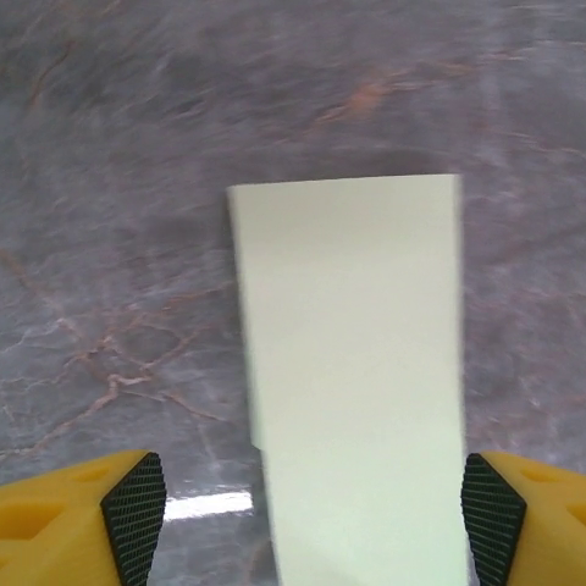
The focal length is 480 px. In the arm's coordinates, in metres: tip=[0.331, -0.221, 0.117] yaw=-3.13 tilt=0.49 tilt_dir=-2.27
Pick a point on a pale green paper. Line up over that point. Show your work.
Pale green paper: at (349, 261)
Where the gripper would land: (229, 359)
Error right in the picture ~ 0.047 m
Error up in the picture ~ 0.038 m
Picture right, in the arm's axes = (cos(yaw), sin(yaw)) = (cos(-3.13), sin(-3.13)) = (-1.000, -0.012)
Picture up, in the arm's axes = (-sin(yaw), cos(yaw)) = (0.012, -1.000)
Move = error right * picture right + error up * picture up = 0.047 * (-1.000, -0.012) + 0.038 * (0.012, -1.000) = (-0.047, -0.039) m
Goal = tip + move = (0.331, -0.221) + (-0.047, -0.039) = (0.284, -0.260) m
Distance to move = sqrt((-0.047)**2 + (-0.039)**2) = 0.061 m
Lined up before moving (within 0.02 m)? 0.061 >= 0.02, so no
